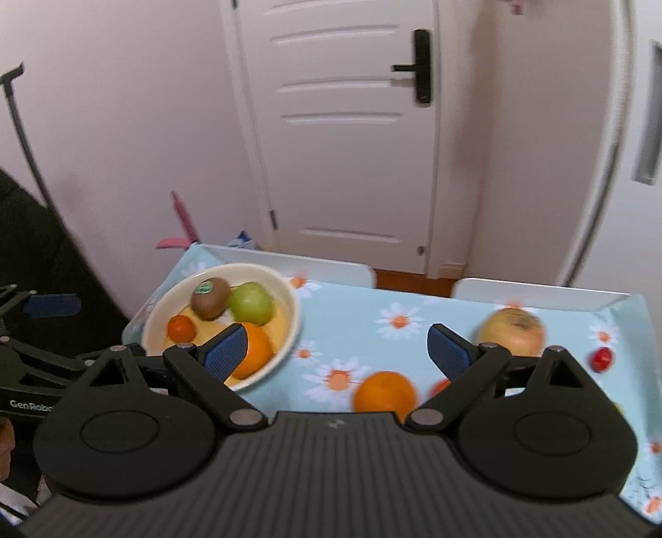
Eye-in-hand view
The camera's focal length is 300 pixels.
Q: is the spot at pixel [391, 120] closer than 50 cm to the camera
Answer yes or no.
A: no
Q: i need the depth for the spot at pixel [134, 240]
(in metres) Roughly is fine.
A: 0.80 m
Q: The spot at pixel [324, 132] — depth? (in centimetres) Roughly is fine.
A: 119 cm
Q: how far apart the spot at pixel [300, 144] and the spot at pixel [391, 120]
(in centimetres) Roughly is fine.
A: 40 cm
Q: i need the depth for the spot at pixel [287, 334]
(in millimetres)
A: 331 mm
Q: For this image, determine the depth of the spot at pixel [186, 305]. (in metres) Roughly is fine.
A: 0.39 m
